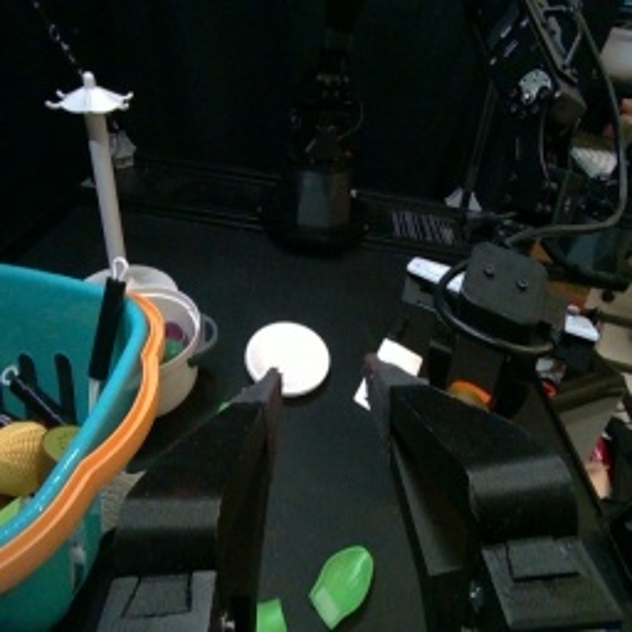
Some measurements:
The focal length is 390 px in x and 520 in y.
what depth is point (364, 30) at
31.9 in
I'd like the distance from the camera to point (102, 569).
11.7 in
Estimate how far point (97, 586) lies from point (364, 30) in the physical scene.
33.1 in
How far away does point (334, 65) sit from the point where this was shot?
23.2 in
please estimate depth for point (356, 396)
18.1 in
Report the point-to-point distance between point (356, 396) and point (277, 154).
24.3 in
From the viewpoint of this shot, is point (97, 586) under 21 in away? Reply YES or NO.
YES
